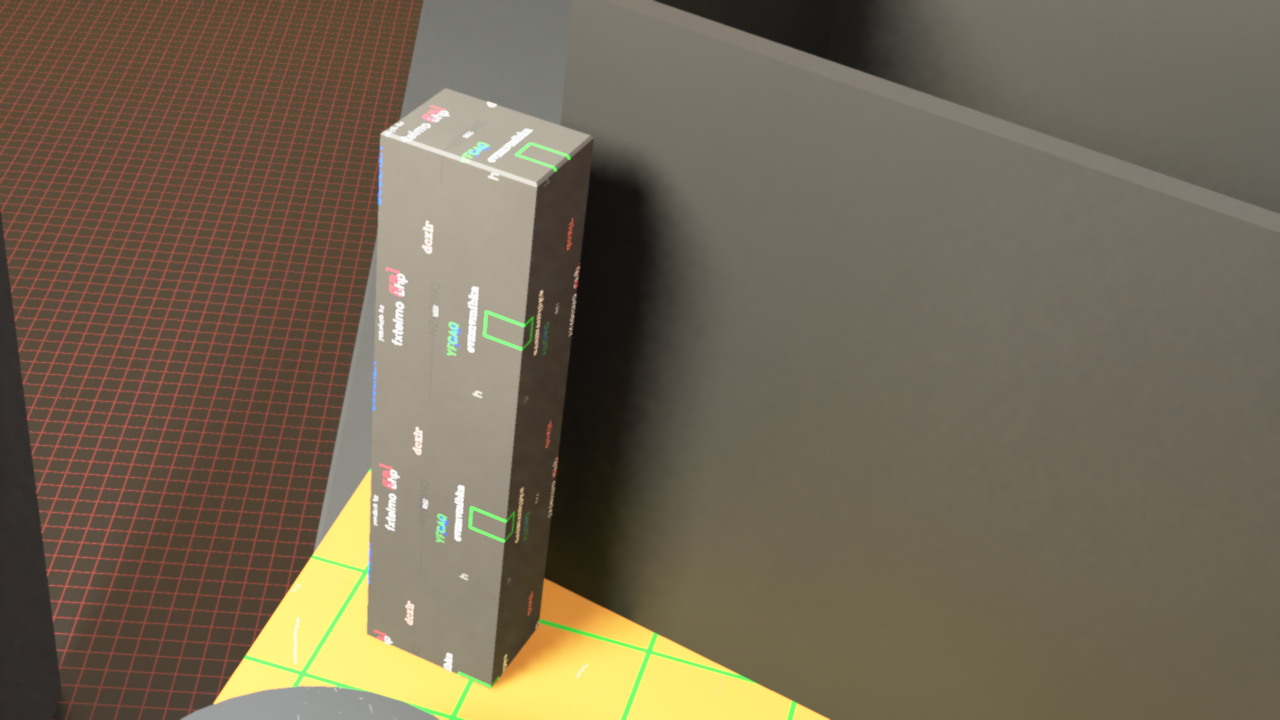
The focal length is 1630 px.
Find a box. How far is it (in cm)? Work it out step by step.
Location: (470, 375)
Edge pixels: (374, 377), (563, 399)
Size in the image = √((563 − 374)² + (399 − 377)²) = 190 px
Actual size ≈ 5.8 cm
Distance from the camera = focal length × actual size ÷ size in the image = 1630 × 5.8 ÷ 190 = 49.8 cm
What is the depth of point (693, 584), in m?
0.545
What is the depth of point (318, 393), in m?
2.103
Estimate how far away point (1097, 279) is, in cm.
42.0
